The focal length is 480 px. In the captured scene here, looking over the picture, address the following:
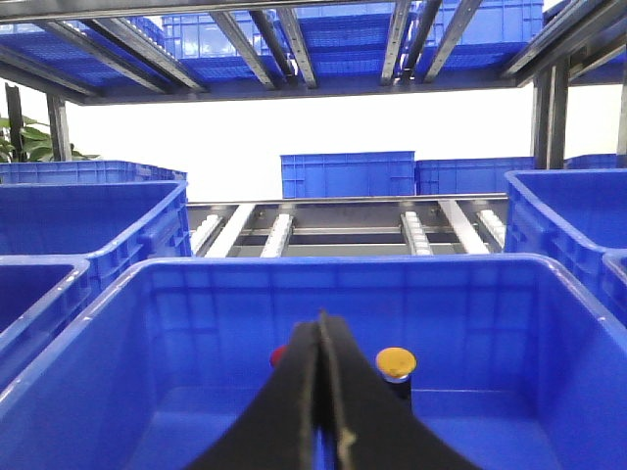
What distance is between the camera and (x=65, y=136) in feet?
6.92

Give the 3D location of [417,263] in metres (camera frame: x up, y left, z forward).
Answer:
(-0.041, -0.109, 0.488)

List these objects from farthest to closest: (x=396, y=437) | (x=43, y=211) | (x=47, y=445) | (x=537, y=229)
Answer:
(x=43, y=211), (x=537, y=229), (x=47, y=445), (x=396, y=437)

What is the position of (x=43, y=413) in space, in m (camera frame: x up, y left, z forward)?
(-0.134, 0.188, 0.342)

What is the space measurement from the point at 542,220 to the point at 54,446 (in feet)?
1.90

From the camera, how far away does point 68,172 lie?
150.6cm

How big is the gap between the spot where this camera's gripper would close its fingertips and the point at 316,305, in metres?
0.40

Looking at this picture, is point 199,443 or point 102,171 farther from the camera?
point 102,171

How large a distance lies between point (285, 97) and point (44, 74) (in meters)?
0.92

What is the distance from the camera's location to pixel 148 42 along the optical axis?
1510 millimetres

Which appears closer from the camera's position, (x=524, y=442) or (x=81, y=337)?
(x=81, y=337)

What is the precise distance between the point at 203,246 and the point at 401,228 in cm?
46.7

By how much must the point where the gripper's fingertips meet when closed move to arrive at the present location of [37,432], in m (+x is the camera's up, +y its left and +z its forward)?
(-0.112, 0.192, 0.219)

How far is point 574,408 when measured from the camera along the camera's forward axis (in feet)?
1.35

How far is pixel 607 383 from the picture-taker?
35.8 cm

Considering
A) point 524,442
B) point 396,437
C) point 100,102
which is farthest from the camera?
point 100,102

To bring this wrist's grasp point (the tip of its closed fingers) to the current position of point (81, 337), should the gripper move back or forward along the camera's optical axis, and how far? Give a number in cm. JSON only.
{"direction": "forward", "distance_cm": 27.7}

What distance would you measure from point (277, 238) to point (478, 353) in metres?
0.60

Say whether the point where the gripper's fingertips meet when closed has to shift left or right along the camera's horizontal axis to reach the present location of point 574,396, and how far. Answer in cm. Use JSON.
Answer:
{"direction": "right", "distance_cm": 22.1}

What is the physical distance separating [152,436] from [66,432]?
0.14 meters

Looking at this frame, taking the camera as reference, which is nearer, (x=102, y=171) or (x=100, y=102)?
(x=102, y=171)

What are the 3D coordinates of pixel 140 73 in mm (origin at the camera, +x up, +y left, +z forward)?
(565, 642, 1833)

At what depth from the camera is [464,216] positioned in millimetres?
1081

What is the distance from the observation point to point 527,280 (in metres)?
0.48

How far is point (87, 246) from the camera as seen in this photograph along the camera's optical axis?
0.87 meters

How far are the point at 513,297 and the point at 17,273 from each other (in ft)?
1.73

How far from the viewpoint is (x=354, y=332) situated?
520mm
